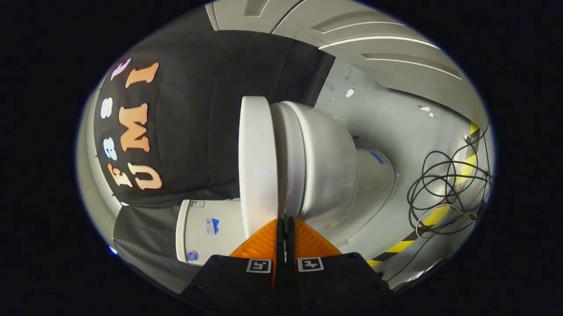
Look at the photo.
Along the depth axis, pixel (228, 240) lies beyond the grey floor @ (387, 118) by 8.1 centimeters.
